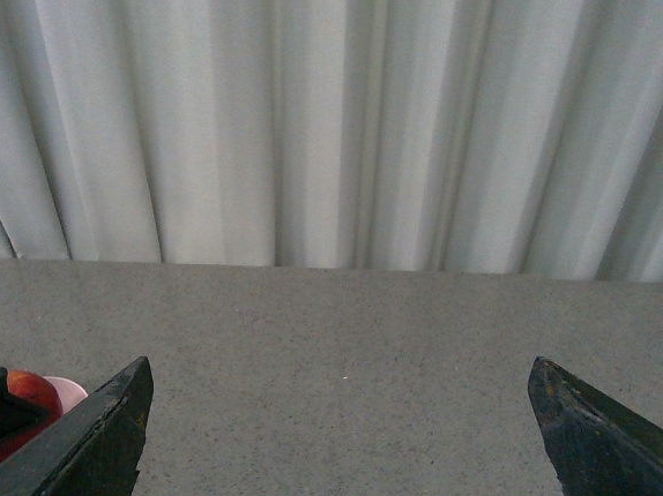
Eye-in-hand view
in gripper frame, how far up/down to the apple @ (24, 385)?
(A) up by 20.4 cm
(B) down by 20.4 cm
(B)
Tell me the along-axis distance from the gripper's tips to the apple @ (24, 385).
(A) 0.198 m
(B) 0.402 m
(A)
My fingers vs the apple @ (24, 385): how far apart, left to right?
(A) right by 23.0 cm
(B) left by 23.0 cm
(B)
